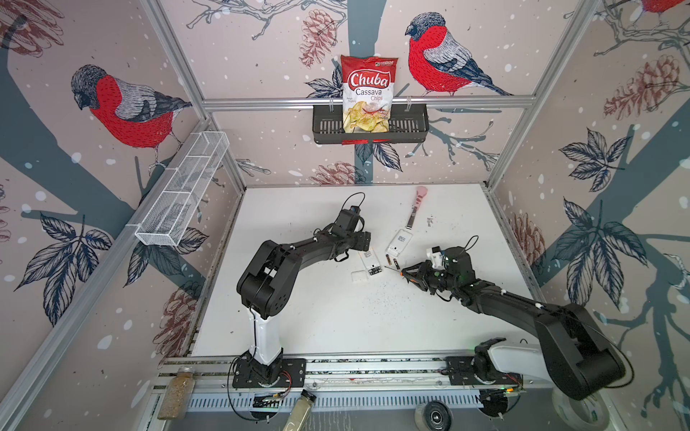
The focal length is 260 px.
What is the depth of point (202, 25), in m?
0.785
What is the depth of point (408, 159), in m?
1.192
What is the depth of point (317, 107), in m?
0.935
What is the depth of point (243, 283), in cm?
52.2
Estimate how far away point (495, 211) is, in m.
1.163
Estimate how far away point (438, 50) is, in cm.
85.4
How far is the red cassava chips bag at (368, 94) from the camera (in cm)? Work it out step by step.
True size: about 17.1 cm
Edges: (342, 94), (393, 94)
Apparent size = 393 - 342 = 51 px
Distance = focal length * true size / apparent size = 260 * 17.1 / 51 = 87.2 cm
